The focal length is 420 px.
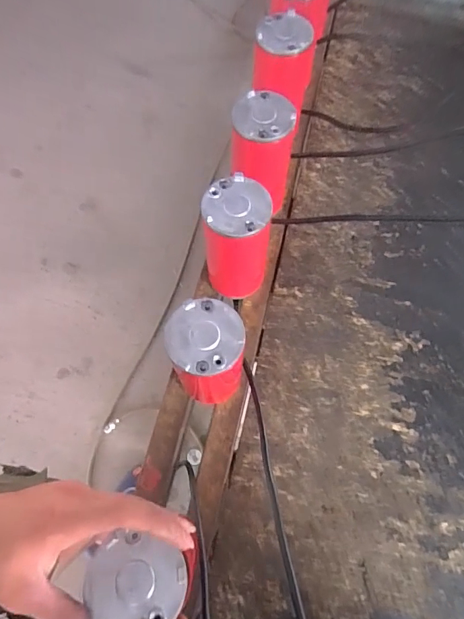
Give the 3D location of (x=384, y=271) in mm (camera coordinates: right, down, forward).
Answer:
(224, -56, 613)

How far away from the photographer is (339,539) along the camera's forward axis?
18.68 inches

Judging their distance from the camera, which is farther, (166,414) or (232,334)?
(166,414)

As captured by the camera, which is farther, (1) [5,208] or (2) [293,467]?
(1) [5,208]

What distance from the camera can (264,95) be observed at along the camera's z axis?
51.2 centimetres

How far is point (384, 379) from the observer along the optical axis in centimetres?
54.9

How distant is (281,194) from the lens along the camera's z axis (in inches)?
25.69

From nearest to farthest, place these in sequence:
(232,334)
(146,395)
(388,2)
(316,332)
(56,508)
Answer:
(56,508) → (232,334) → (316,332) → (388,2) → (146,395)

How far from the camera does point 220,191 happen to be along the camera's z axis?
0.457 m

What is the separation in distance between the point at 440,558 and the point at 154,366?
1.042 meters

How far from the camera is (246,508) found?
0.485m

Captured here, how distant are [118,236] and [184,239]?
27.2 cm

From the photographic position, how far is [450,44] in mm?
792

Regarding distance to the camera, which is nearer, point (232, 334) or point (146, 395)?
point (232, 334)

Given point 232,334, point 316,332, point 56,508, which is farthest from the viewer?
point 316,332

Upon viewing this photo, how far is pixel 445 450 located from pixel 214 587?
32.1cm

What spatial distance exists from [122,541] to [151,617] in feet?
0.180

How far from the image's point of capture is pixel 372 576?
460 mm

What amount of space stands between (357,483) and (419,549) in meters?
0.095

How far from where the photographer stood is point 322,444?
20.31 inches

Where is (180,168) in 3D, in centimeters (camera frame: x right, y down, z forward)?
(-22.1, -60.9, 180.7)

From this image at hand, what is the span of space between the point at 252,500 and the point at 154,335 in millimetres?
1001

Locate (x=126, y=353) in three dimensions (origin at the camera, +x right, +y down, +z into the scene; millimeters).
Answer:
(-363, 153, 1421)
